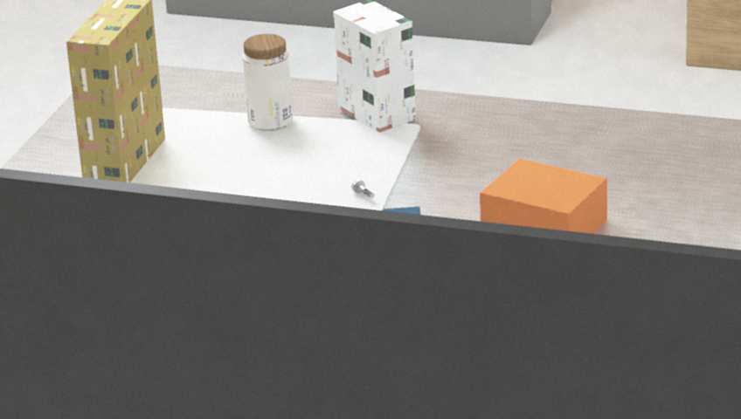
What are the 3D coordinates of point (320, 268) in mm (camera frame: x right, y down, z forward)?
(-54, 64, 2538)

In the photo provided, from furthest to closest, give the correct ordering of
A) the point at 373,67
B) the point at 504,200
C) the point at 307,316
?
the point at 373,67 → the point at 504,200 → the point at 307,316

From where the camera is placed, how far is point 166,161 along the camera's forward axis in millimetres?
3262

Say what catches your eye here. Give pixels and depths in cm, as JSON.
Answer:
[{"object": "bolt", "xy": [361, 188], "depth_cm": 313.8}, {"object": "jar", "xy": [267, 82], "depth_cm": 328.6}]

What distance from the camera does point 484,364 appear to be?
8.306 ft

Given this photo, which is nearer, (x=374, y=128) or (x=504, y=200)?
(x=504, y=200)

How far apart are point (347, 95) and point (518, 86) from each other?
1.626 m

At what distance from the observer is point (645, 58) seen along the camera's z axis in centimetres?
502.5

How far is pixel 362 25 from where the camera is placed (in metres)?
3.258

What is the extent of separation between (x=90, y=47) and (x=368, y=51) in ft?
1.316

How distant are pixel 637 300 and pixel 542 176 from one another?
62.3 centimetres

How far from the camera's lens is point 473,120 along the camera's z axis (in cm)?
333.6

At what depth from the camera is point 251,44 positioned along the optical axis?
10.784 ft

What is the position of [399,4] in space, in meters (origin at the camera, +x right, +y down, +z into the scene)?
(0.064, -0.449, 5.159)

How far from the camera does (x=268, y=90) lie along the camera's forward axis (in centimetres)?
329.2

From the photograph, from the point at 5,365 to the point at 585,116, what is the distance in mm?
989

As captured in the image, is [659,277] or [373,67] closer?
[659,277]

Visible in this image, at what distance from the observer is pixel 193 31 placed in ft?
17.262
